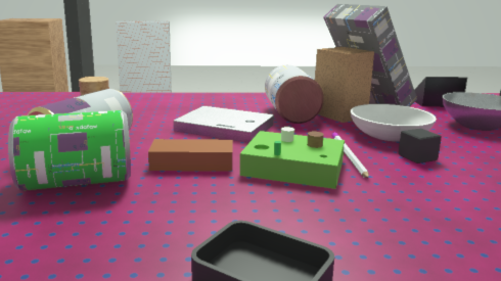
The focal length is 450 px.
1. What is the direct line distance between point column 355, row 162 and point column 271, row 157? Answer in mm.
109
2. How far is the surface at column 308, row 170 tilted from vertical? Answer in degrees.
0
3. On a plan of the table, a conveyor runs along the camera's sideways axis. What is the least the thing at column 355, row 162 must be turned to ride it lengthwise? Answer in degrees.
86
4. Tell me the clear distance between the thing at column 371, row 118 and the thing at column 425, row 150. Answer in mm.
11
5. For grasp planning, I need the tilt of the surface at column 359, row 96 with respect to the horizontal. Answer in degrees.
90
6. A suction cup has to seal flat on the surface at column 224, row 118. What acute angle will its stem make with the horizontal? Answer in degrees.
90
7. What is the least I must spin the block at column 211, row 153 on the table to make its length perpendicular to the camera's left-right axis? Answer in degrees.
87
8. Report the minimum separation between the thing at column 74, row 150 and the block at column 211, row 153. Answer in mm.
21
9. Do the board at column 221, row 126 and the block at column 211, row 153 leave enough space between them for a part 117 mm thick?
no
